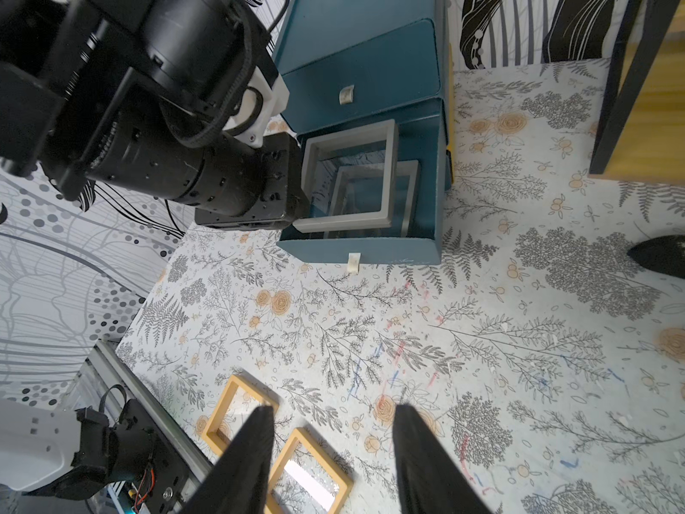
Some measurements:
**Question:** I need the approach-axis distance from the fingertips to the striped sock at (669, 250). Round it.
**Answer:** Approx. 19 cm

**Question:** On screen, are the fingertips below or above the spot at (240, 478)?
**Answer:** Above

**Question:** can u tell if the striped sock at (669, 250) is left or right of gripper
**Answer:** Right

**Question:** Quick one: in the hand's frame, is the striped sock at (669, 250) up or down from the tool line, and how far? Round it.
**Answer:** Down: 3 cm

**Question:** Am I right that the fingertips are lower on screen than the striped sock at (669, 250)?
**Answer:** Yes

